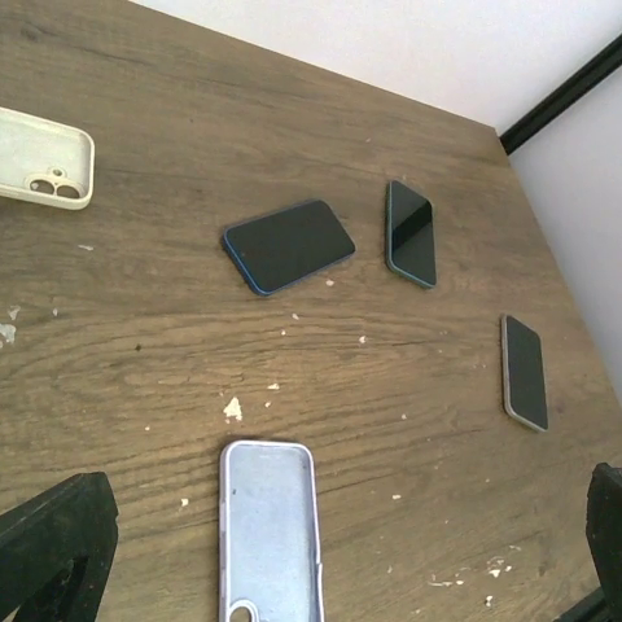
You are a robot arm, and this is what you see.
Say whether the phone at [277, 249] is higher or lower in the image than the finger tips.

Higher

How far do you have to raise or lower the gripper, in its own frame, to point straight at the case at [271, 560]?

23.9 cm down

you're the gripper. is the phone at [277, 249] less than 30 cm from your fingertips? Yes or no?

No

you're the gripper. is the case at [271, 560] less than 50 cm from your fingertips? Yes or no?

Yes

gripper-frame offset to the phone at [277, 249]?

6.7 cm to the left, 7.6 cm down, 39.6 cm forward

